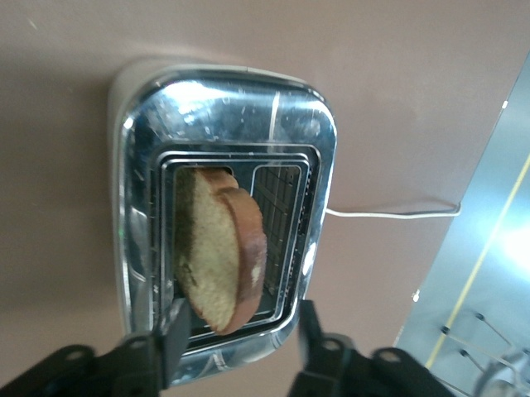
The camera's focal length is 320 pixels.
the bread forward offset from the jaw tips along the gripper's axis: 1.2 inches
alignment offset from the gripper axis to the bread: left: 0.7 inches, then up: 1.4 inches
